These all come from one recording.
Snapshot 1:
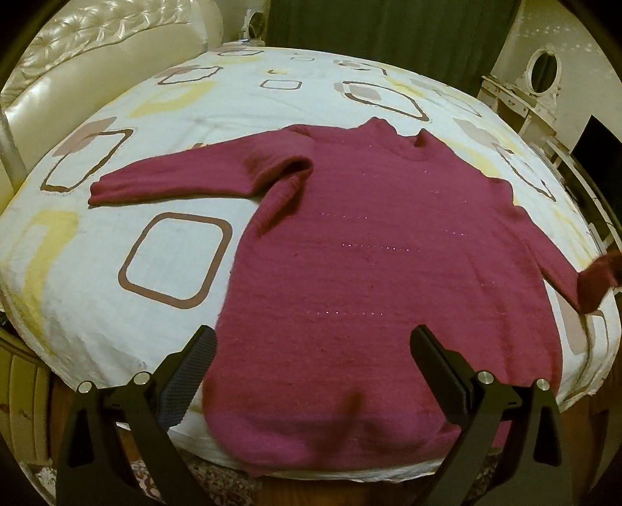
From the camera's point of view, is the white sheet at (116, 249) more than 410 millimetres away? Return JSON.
{"value": false}
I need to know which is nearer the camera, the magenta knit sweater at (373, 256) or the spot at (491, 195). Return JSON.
{"value": "magenta knit sweater at (373, 256)"}
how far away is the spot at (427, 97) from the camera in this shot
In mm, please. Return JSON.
{"value_mm": 651}
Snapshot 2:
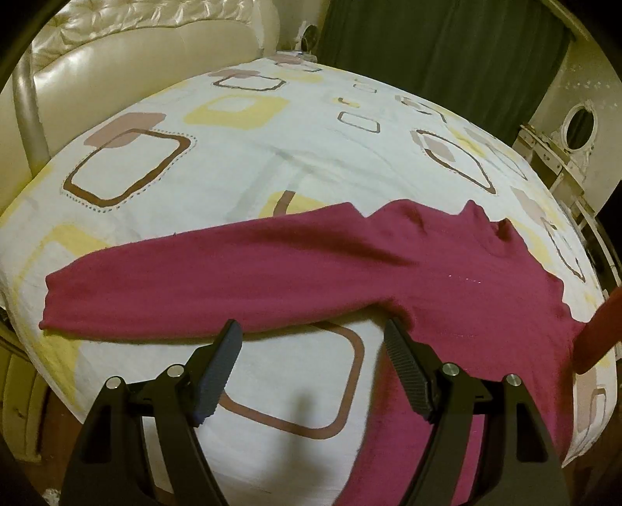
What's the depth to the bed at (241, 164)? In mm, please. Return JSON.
{"value_mm": 320}
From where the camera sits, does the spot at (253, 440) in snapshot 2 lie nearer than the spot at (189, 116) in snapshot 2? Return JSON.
{"value": true}
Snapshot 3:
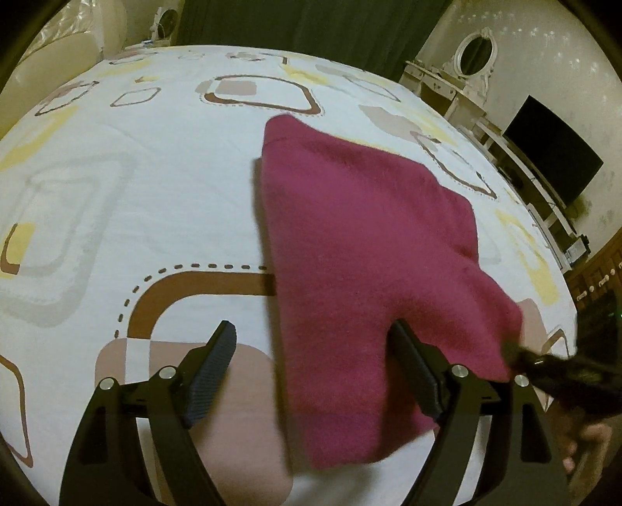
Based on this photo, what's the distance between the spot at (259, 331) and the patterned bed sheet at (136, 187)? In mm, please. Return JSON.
{"value_mm": 191}
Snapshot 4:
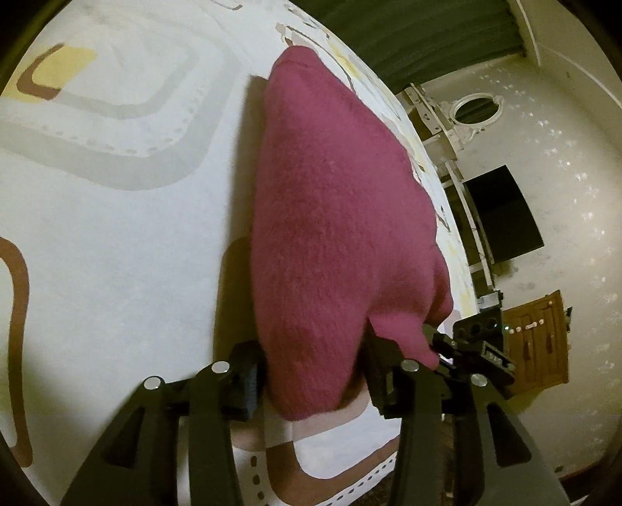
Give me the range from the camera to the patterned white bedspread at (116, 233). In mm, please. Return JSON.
{"value_mm": 73}
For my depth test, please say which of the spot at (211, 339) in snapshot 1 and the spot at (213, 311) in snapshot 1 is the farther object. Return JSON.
{"value": "spot at (213, 311) in snapshot 1"}
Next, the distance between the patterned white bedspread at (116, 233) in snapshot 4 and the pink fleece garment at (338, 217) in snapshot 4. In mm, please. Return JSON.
{"value_mm": 96}
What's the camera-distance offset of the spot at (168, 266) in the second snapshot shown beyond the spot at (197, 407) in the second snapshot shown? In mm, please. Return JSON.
{"value_mm": 132}
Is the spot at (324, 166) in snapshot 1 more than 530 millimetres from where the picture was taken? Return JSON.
{"value": false}
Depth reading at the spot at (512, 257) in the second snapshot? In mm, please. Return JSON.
{"value_mm": 288}
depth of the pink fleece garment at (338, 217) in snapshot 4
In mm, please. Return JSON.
{"value_mm": 99}
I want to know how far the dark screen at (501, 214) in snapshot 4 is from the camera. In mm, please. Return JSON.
{"value_mm": 1458}
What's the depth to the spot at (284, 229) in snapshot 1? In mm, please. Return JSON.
{"value_mm": 214}
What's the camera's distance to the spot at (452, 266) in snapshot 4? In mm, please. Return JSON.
{"value_mm": 548}
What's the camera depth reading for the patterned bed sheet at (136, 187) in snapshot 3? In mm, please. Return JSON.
{"value_mm": 184}
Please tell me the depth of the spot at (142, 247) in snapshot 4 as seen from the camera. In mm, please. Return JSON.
{"value_mm": 82}
